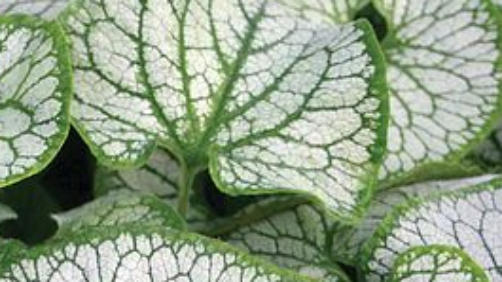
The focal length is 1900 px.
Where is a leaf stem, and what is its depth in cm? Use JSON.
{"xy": [184, 188], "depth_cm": 55.9}
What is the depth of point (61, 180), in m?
0.64
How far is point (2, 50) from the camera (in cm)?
54.3
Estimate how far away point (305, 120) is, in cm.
53.8
